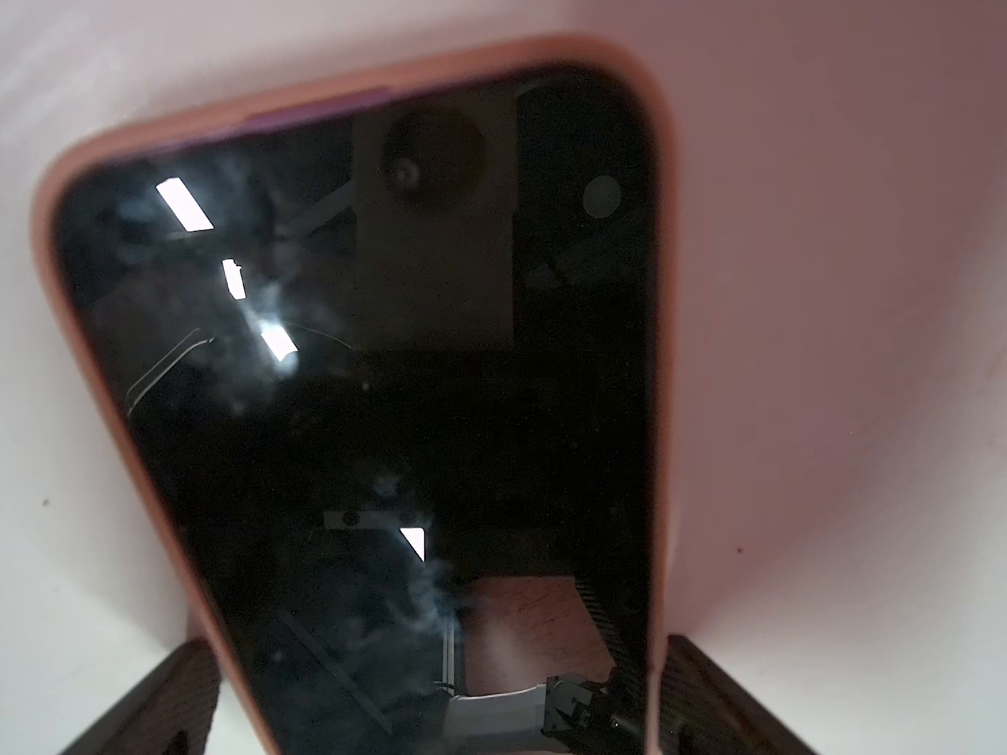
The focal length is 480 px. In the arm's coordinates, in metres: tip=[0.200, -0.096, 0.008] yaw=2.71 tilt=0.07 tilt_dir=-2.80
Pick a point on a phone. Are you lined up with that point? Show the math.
Phone: pixel (311, 447)
Going straight down, the gripper lands at: (433, 659)
Offset right in the image ~ -0.019 m
Offset up in the image ~ 0.046 m
Image right, in the arm's axes = (cos(yaw), sin(yaw)) = (cos(2.71), sin(2.71)) = (-0.908, 0.418)
Image up, in the arm's axes = (-sin(yaw), cos(yaw)) = (-0.418, -0.908)
Move = offset right * image right + offset up * image up = -0.019 * (-0.908, 0.418) + 0.046 * (-0.418, -0.908) = (-0.002, -0.050) m
New position = tip + move = (0.200, -0.096) + (-0.002, -0.050) = (0.198, -0.146) m
Distance to move = sqrt((-0.002)**2 + (-0.050)**2) = 0.050 m
Lined up (within 0.02 m)? 0.050 >= 0.02, so no
